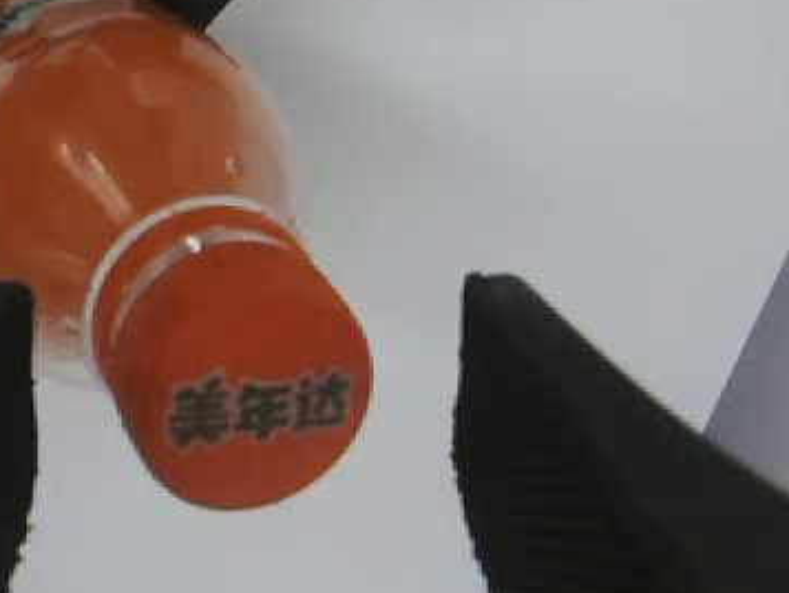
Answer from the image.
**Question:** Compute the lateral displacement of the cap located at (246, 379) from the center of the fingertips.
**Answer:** left by 0.1 cm

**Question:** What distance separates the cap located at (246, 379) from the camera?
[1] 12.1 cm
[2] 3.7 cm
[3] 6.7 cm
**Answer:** 1

